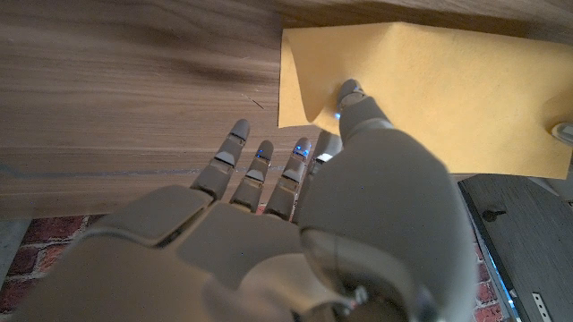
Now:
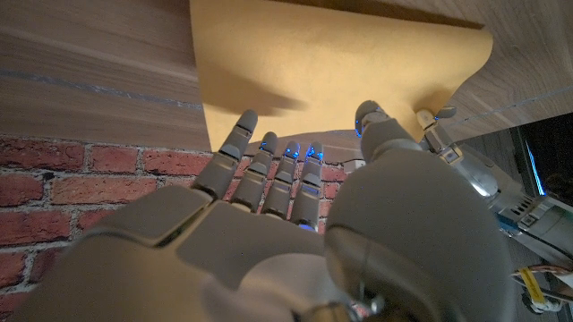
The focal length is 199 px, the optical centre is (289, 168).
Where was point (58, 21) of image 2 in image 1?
[213, 137]
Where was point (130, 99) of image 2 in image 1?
[236, 172]
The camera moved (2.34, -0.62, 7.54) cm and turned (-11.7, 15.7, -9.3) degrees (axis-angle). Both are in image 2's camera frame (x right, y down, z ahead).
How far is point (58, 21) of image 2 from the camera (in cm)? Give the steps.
Match in image 1: (213, 137)
Lens distortion: small, but non-square pixels can throw off triangulation
Depth ≈ 18.2 cm
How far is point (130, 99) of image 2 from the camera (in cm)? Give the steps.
Match in image 1: (236, 172)
Lens distortion: small, but non-square pixels can throw off triangulation
Depth ≈ 30.9 cm
